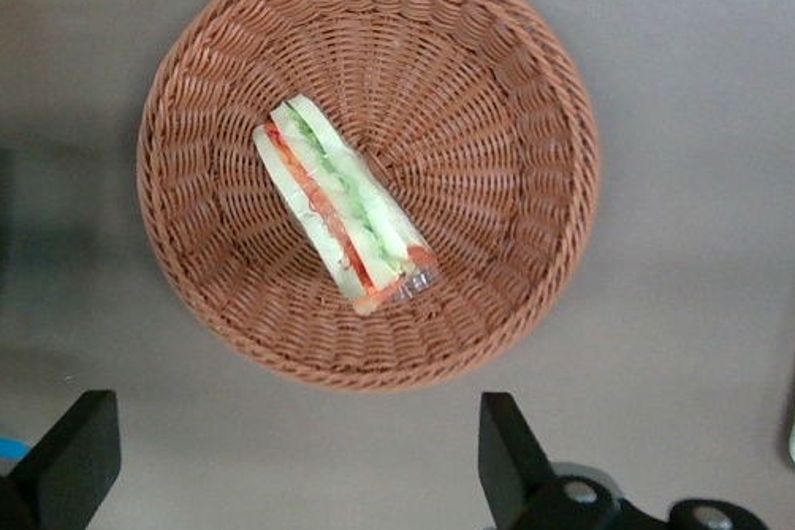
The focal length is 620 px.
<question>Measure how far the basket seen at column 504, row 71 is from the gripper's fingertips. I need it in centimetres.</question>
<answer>29.4</answer>
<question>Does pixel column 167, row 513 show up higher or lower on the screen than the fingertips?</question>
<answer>lower</answer>
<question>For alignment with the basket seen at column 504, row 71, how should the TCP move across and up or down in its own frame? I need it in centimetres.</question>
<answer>right by 11.4 / up by 9.8</answer>
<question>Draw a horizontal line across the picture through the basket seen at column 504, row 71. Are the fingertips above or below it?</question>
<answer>below</answer>
